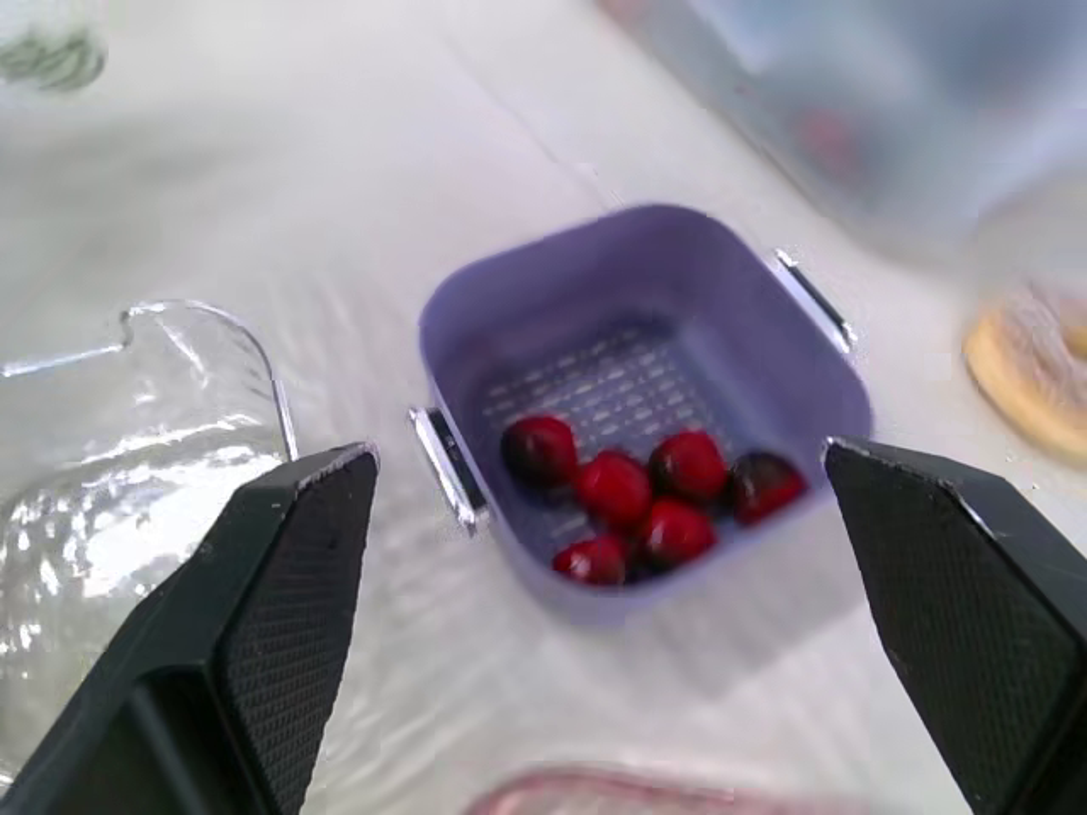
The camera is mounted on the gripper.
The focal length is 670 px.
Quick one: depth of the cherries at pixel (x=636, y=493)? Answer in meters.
0.26 meters.
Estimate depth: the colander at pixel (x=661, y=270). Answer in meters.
0.32 meters.
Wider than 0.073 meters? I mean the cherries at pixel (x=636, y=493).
No.
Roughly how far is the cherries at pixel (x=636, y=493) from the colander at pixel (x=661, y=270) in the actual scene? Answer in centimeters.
11 centimeters.
